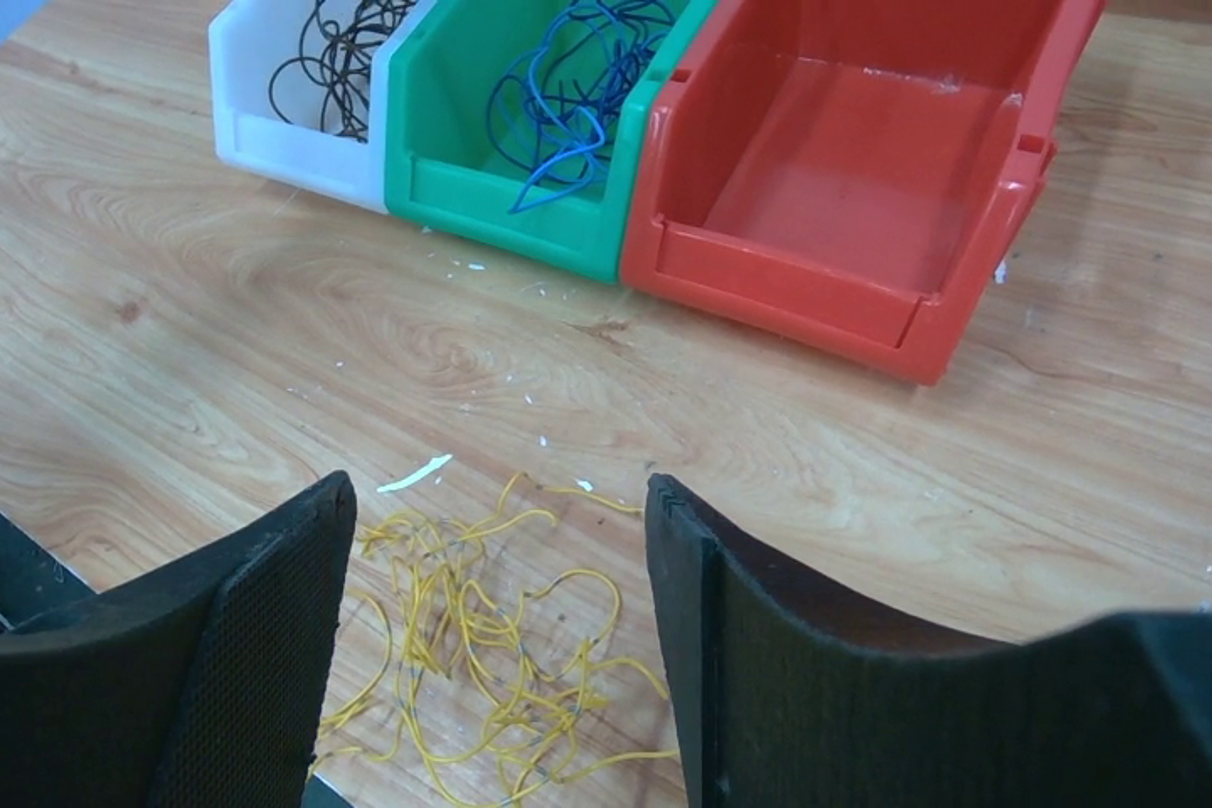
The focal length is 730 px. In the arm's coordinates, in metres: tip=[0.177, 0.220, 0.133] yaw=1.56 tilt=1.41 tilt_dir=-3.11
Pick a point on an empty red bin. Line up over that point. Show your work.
Empty red bin: at (817, 295)
Where the gripper would land: (598, 632)
Gap right in the image ≈ 0.088 m
Gap up in the image ≈ 0.100 m
Image right, in the arm's axes = (cos(yaw), sin(yaw)) = (cos(1.56), sin(1.56)) = (0.011, 1.000)
Image up, in the arm's axes = (-sin(yaw), cos(yaw)) = (-1.000, 0.011)
Move = gap right * image right + gap up * image up = 0.088 * (0.011, 1.000) + 0.100 * (-1.000, 0.011) = (-0.099, 0.089) m
Target = tip + move = (0.177, 0.220) + (-0.099, 0.089) = (0.078, 0.309) m
Distance to move = sqrt((-0.099)^2 + 0.089^2) = 0.133 m
Already lined up (within 0.02 m)? 0.133 >= 0.02, so no
